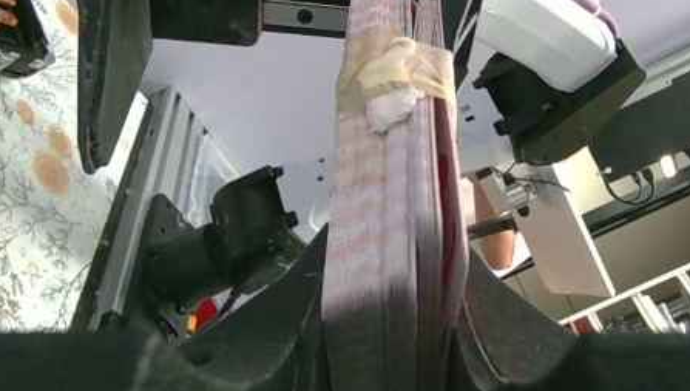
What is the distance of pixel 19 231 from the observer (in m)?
0.50

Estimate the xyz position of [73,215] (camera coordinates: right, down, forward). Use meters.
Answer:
(-0.220, 0.015, 0.563)

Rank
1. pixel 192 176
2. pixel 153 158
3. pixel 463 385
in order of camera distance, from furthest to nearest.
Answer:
pixel 192 176 → pixel 153 158 → pixel 463 385

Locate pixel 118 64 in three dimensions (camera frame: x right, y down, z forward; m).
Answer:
(-0.064, -0.038, 0.193)

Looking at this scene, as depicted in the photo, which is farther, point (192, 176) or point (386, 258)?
point (192, 176)

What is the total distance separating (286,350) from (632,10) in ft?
2.98

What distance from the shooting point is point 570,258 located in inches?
47.39

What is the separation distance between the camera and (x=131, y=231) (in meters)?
0.62

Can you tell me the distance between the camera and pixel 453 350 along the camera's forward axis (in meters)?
0.09

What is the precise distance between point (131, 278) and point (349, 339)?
1.725 ft

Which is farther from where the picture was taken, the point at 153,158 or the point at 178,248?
the point at 153,158

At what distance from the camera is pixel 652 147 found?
104.7 centimetres

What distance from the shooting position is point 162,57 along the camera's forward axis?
0.85m

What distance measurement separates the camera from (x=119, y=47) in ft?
0.64

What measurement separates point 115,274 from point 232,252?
0.325 ft

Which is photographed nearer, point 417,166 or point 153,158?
point 417,166

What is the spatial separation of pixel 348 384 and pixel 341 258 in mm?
18

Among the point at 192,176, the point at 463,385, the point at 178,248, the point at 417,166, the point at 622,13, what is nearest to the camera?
the point at 463,385

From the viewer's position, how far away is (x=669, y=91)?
1007mm

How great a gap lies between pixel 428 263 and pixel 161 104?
2.529 ft

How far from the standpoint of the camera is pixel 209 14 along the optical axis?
0.776 feet

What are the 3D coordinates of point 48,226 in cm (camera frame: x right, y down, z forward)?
(-22.5, 2.2, 53.1)

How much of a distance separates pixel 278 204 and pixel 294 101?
359 mm
